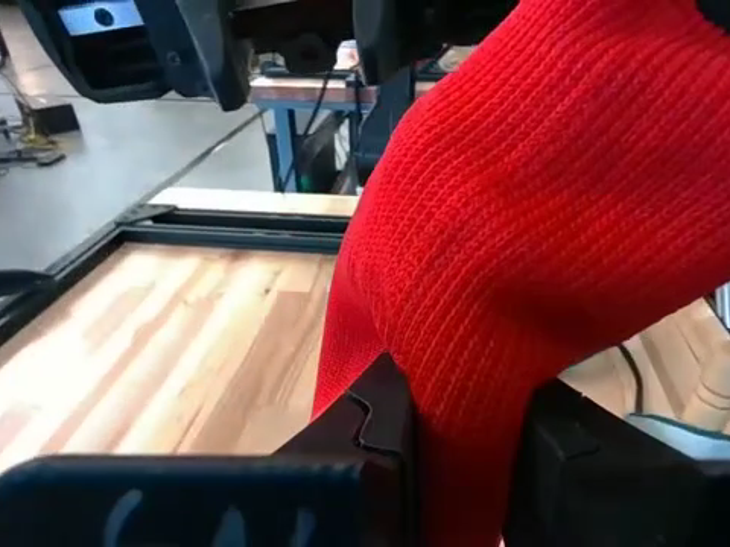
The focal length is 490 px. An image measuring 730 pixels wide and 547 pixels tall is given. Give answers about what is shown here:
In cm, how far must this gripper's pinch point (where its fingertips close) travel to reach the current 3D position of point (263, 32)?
15.8

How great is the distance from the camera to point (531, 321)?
0.07m

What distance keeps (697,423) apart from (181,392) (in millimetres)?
391

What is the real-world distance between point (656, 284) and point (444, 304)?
0.03 meters

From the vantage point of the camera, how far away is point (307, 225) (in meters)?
0.68

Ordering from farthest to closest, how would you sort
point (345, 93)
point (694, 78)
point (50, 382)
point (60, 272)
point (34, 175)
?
point (34, 175) > point (345, 93) > point (60, 272) > point (50, 382) > point (694, 78)

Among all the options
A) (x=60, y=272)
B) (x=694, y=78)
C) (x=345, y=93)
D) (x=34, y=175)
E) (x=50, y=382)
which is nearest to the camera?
(x=694, y=78)

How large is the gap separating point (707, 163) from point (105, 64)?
0.727 ft

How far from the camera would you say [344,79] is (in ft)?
5.11

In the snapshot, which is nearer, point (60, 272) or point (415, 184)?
point (415, 184)

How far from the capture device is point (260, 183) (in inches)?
124.36

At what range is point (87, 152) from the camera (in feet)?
12.74

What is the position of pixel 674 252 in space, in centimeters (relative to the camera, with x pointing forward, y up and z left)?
(6.2, 0.3, -4.1)

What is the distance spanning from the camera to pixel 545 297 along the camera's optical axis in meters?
0.07

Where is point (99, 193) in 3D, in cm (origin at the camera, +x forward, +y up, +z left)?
(326.4, 50.9, 168.6)

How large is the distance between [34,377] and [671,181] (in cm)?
54.3

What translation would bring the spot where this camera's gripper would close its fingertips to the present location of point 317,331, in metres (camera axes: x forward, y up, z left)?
(0.401, -0.040, 0.066)

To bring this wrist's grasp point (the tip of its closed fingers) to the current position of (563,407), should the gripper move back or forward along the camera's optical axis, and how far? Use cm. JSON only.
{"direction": "back", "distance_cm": 3.9}

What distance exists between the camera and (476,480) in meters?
0.07

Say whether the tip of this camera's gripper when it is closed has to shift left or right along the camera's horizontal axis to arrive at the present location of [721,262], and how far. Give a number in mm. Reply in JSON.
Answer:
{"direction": "right", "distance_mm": 29}

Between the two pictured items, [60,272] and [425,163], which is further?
[60,272]

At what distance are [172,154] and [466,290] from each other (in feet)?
13.47

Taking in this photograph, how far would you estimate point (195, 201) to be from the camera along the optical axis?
0.77 metres

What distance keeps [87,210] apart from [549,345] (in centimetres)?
347.3

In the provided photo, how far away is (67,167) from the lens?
367.4cm

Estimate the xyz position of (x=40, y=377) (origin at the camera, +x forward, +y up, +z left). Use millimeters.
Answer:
(469, -96, 296)

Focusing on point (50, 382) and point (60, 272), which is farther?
point (60, 272)
